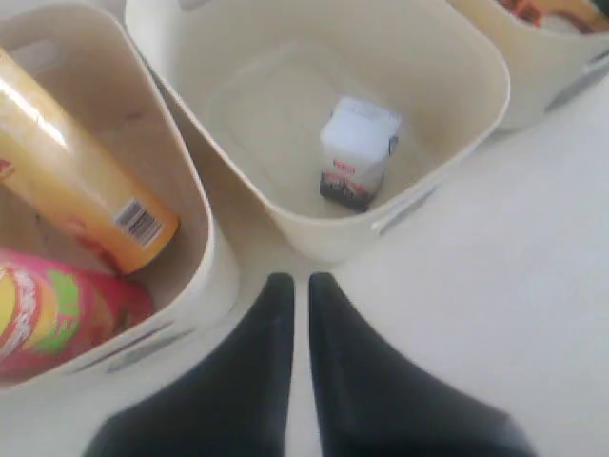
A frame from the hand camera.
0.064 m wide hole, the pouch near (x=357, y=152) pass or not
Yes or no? yes
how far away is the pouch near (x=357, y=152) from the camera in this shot 32.5 cm
